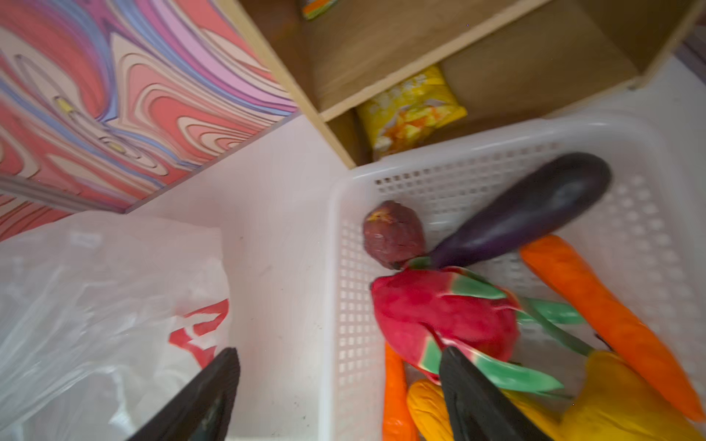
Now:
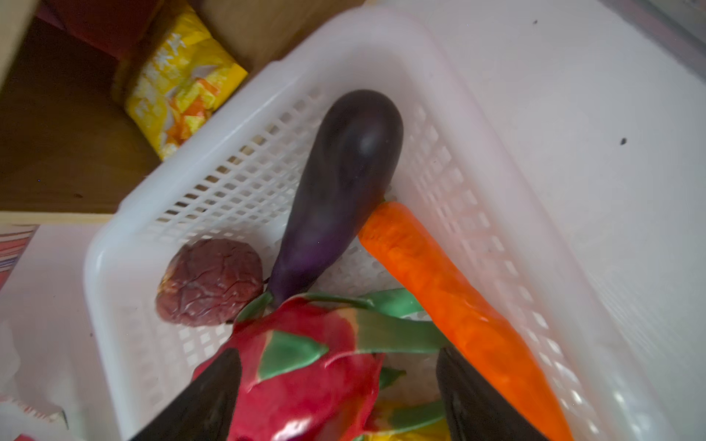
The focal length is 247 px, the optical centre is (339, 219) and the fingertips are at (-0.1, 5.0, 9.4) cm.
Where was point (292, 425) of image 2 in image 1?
[467, 331]
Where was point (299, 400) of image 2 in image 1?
[475, 319]
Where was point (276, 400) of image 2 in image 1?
[459, 311]
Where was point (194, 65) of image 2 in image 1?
[428, 97]
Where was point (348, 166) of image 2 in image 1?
[557, 195]
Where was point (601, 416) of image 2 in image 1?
out of view
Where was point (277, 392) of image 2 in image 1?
[461, 307]
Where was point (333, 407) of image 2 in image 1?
[494, 336]
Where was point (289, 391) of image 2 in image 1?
[470, 310]
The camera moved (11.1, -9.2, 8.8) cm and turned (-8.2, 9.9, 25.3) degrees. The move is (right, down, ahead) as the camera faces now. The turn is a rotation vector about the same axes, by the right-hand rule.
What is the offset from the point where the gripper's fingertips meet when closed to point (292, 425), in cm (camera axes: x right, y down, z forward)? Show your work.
Match in image 1: (467, 331)
Lens distortion: small
Without the rotation = (467, 331) rotated by (8.2, -9.9, -25.3) degrees = (438, 237)
Disparity in y = 237 - 425 = -188 px
Pixels from centre = 237 - 219 = 18 px
Depth = (focal length * move down - pixels from centre * move ahead) / disparity = (247 * (-9.2) - 18 * 8.8) / (-188) = (-2272.4 - 158.4) / (-188) = -2430.8 / (-188) = 12.9 cm
Right of the camera ≈ -2.4 cm
Down from the camera ≈ 10.1 cm
From the fingertips = (right, down, depth) - fingertips = (-2.4, 10.1, 12.9) - (-0.1, 5.0, 9.4) = (-2.3, 5.1, 3.5) cm
Between the fingers? no
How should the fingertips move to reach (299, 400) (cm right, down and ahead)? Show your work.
Match in image 1: (475, 319)
Lens distortion: small
Without the rotation = (475, 319) rotated by (8.2, -9.9, -25.3) degrees = (440, 224)
Disparity in y = 224 - 400 = -176 px
Pixels from centre = 224 - 219 = 5 px
Depth = (focal length * move down - pixels from centre * move ahead) / disparity = (247 * (-9.2) - 5 * 8.8) / (-176) = (-2272.4 - 44) / (-176) = -2316.4 / (-176) = 13.2 cm
Right of the camera ≈ -2.1 cm
Down from the camera ≈ 9.1 cm
From the fingertips = (right, down, depth) - fingertips = (-2.1, 9.1, 13.2) - (-0.1, 5.0, 9.4) = (-2.0, 4.1, 3.8) cm
Between the fingers? no
